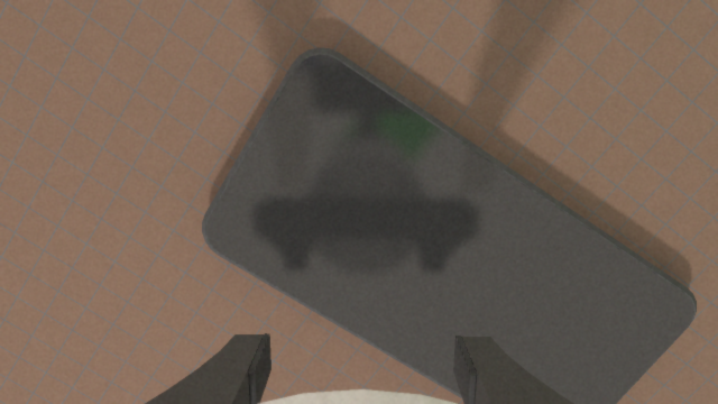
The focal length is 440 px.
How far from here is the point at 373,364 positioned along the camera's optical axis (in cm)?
15.2

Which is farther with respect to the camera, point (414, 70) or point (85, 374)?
point (85, 374)

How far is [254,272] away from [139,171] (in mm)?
48

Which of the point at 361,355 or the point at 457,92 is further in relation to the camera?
the point at 361,355

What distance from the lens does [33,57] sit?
5.07 inches

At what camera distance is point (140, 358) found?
153 mm

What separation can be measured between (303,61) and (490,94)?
5.6cm

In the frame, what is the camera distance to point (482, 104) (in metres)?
0.13

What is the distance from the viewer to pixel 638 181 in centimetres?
13.5

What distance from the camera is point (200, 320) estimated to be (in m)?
0.15

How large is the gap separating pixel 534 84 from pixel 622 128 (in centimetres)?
3.0

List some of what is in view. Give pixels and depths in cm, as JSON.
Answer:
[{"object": "phone", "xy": [433, 241], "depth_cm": 13.2}]

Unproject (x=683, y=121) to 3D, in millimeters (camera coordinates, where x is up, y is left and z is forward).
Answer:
(24, -97, 130)

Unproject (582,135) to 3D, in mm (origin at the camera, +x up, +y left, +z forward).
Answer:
(20, -68, 131)

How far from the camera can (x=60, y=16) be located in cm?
12.6

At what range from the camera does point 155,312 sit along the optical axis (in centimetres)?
14.9

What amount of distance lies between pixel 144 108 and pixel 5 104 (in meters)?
0.04
